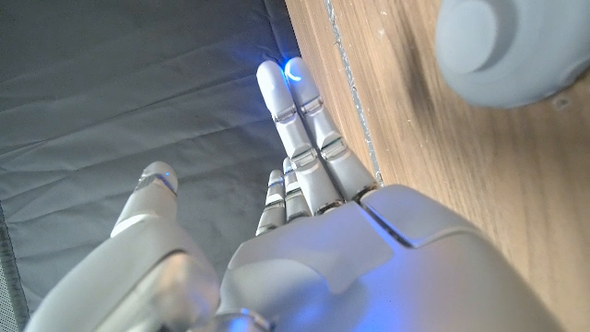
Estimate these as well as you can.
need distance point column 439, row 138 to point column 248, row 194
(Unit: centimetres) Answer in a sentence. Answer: Between point column 439, row 138 and point column 248, row 194, the distance is 43.0 cm.
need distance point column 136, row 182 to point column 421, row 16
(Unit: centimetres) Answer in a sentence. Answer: Between point column 136, row 182 and point column 421, row 16, the distance is 60.2 cm.
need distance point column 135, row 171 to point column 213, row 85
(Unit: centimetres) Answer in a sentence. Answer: Between point column 135, row 171 and point column 213, row 85, the distance is 27.4 cm.
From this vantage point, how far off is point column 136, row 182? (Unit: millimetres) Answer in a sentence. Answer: The camera sees point column 136, row 182 at a depth of 504 mm.
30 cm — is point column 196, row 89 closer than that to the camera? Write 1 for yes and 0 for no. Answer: 0
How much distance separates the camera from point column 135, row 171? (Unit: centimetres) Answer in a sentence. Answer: From the lens, point column 135, row 171 is about 50.5 cm away.
